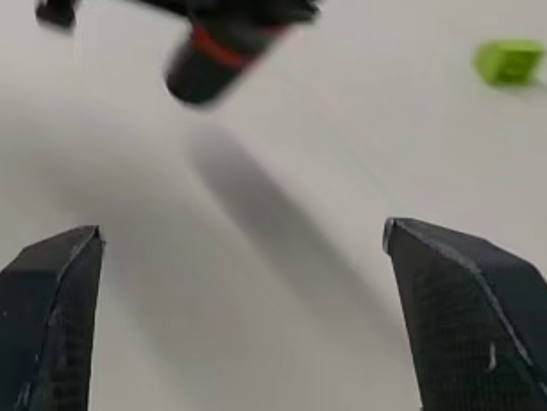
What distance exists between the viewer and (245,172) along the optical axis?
38.1 centimetres

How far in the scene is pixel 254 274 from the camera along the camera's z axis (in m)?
0.34

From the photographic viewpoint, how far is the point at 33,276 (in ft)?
0.24

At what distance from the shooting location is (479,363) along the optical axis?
0.08 metres

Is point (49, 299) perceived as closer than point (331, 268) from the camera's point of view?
Yes

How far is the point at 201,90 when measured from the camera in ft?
0.88

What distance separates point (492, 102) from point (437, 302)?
1.349 ft

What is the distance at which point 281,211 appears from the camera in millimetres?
367

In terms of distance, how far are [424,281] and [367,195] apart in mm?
298

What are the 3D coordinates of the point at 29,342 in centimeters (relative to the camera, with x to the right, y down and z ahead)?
(-2.3, 1.3, 6.5)

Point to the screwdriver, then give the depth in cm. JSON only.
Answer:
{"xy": [229, 49], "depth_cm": 23.8}

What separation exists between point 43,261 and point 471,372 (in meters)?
0.05

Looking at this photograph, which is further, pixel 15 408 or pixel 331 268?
pixel 331 268

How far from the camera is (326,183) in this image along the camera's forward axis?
15.33 inches

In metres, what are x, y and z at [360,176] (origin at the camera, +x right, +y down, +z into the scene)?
(0.047, -0.016, 0.398)

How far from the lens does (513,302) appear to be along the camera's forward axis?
0.07 meters
